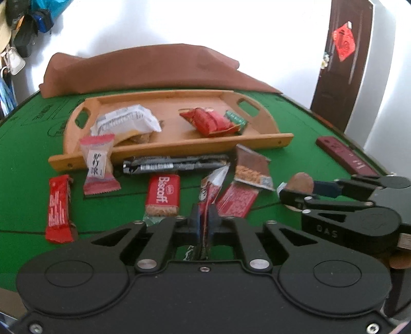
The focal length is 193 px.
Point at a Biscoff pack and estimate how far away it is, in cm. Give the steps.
Location: (162, 197)
Edges: (146, 199), (179, 200)
Size in pixels = √((179 − 146)² + (200 − 199)²) = 33 px
Real size ≈ 3.5 cm
Distance = focal length × real size ÷ size in pixels = 193 × 3.5 ÷ 33 = 20.5 cm
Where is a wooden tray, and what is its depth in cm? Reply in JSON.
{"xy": [179, 148], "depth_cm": 25.1}
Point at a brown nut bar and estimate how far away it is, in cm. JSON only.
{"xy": [253, 167], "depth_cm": 23.8}
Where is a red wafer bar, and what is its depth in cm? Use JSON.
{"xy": [59, 208], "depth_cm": 15.3}
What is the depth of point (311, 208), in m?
0.154
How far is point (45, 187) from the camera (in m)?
0.189
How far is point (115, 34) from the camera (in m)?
0.779
